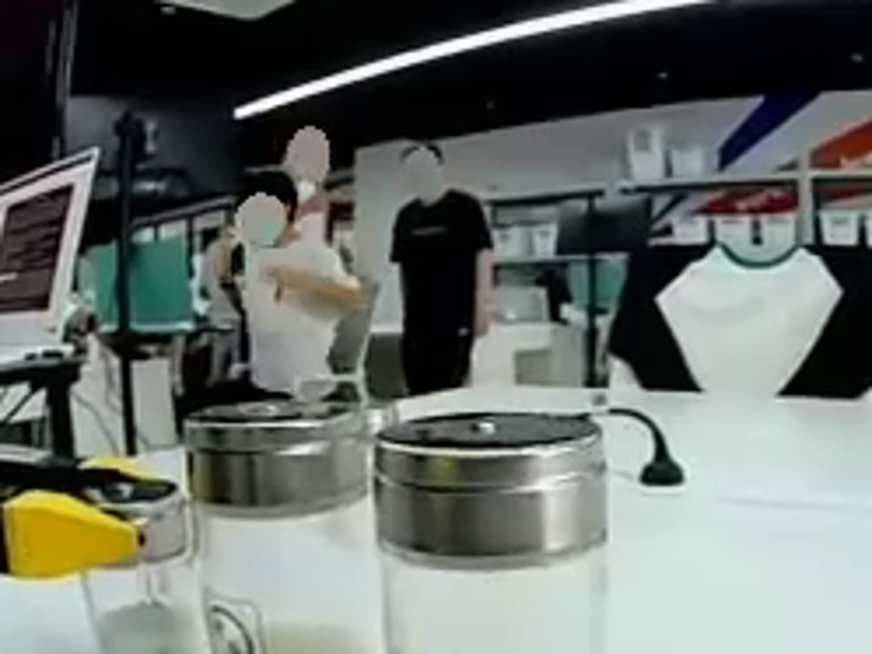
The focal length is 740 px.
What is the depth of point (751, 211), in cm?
491.5
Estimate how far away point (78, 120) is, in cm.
182.0
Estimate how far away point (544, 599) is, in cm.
14.9
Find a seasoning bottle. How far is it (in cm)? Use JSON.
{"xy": [495, 494], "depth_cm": 14.4}
